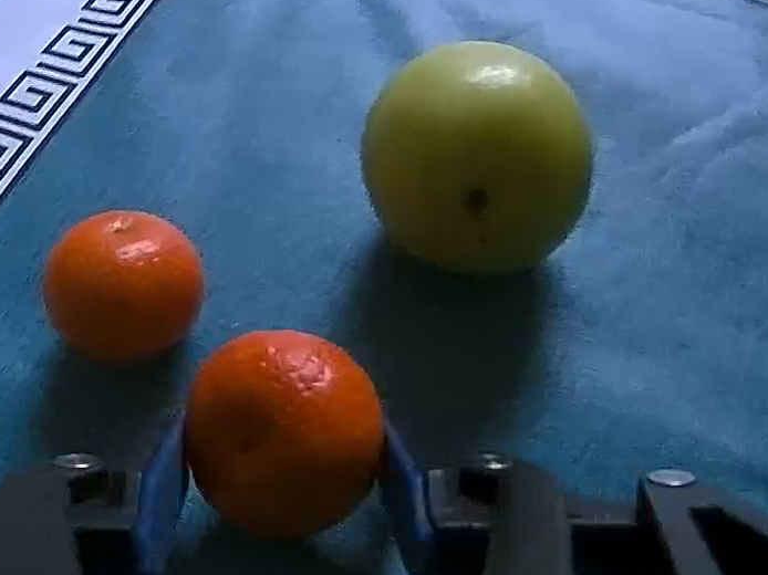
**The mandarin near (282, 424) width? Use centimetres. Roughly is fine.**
roughly 3 centimetres

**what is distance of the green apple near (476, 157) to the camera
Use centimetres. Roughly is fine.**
roughly 17 centimetres

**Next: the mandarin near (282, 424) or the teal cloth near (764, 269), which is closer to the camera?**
the mandarin

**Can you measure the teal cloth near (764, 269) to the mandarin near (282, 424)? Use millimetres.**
roughly 146 millimetres

